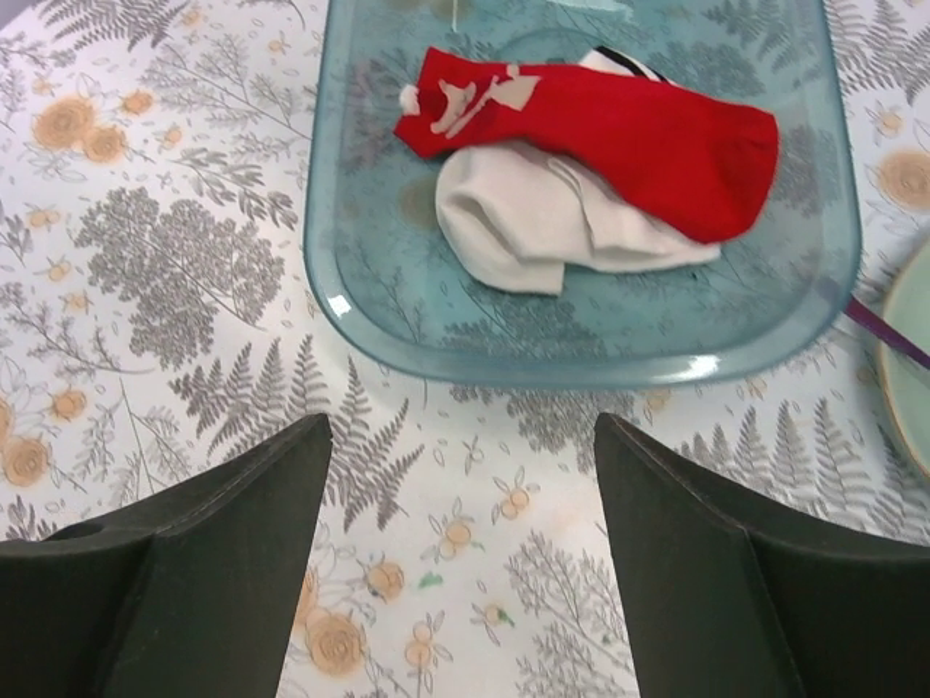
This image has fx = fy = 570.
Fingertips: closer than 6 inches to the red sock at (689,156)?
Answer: no
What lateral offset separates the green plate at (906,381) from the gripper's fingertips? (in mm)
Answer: right by 222 millimetres
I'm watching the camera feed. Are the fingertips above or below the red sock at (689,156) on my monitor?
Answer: below
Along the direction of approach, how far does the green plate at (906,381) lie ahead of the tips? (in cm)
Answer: 9.2 centimetres
